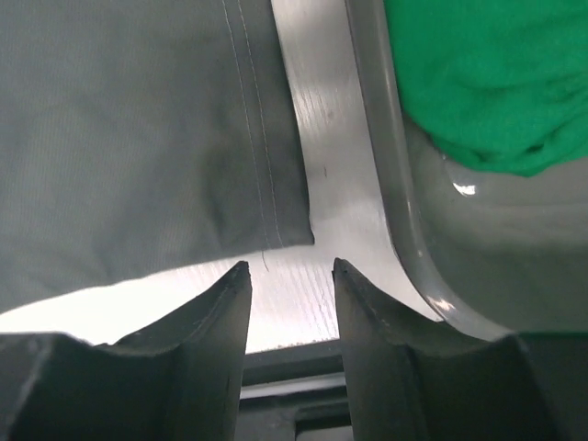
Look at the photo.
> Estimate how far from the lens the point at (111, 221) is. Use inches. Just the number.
6.8
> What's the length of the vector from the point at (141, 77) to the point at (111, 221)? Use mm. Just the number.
69
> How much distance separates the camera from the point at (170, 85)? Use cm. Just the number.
15.1
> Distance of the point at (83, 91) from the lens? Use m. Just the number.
0.156
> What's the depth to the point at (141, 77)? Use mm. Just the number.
152
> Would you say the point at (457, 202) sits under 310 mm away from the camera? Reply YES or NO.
YES
